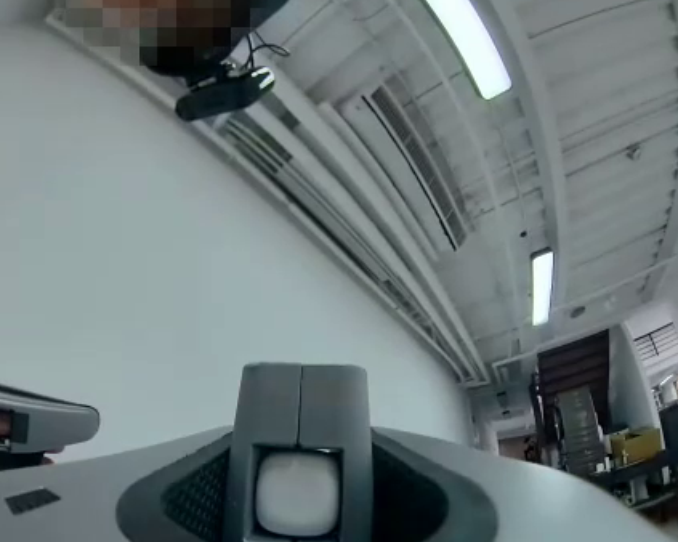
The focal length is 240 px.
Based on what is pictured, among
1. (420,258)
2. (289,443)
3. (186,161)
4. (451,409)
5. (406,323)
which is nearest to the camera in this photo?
(289,443)

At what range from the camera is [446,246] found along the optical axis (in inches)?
72.81

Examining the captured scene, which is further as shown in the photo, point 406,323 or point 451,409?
point 451,409

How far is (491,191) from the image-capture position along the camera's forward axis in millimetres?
1519

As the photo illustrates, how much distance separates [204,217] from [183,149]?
16.40 inches

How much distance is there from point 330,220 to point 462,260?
140.7 centimetres

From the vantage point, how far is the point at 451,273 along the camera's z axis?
240.3 centimetres

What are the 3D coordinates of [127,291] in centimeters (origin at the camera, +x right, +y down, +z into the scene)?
(-65.7, 4.4, 58.7)

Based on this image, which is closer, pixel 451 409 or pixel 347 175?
pixel 347 175

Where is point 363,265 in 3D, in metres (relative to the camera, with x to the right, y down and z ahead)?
(0.192, -0.046, 1.940)

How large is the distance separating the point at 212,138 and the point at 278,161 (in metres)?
0.39

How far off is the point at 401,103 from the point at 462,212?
0.94m

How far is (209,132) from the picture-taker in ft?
3.59

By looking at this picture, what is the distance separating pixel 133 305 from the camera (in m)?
0.59

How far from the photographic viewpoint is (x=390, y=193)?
59.70 inches

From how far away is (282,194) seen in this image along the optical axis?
54.04 inches

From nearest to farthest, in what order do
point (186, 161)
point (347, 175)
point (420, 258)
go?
point (186, 161) → point (347, 175) → point (420, 258)

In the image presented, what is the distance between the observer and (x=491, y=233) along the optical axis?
6.647ft

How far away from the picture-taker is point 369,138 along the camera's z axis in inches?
52.34

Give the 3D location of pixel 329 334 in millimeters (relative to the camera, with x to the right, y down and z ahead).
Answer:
(-51, 364, 1360)

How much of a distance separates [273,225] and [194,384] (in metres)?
0.96

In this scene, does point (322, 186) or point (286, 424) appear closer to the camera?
point (286, 424)

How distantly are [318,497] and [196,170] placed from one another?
1326mm
